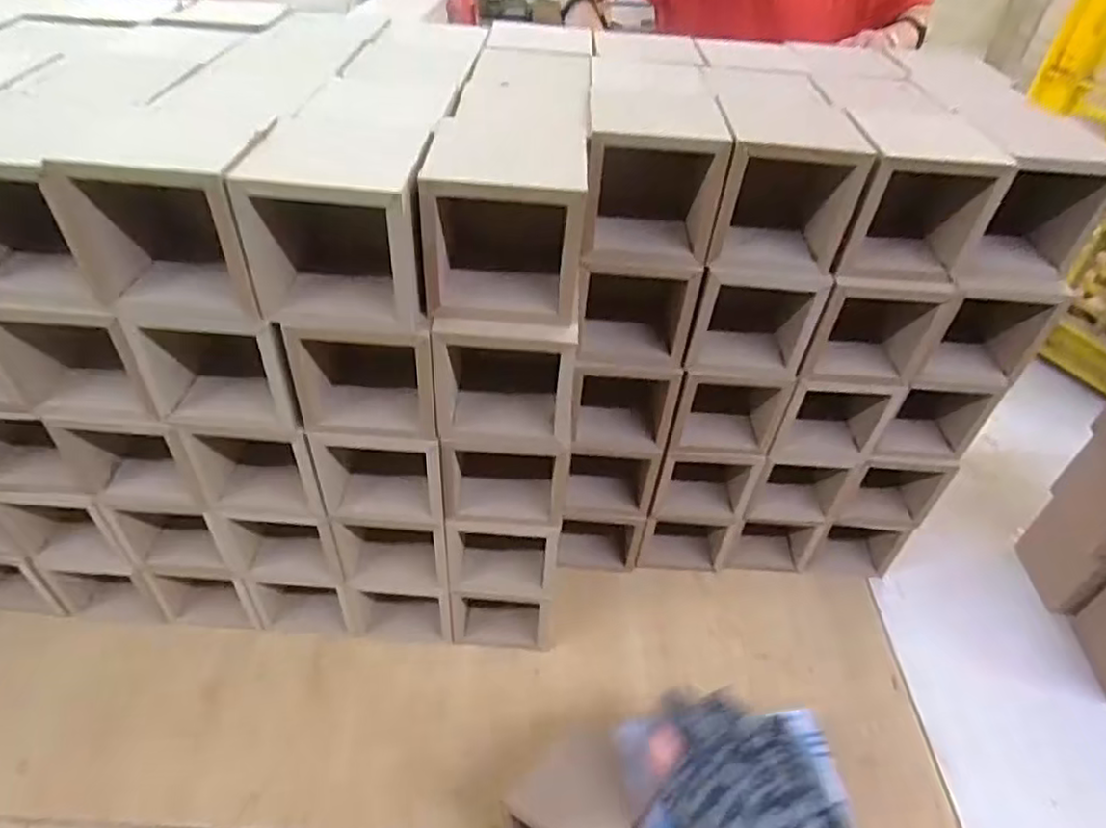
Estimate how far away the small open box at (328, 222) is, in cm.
27.3
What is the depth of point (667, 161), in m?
0.315
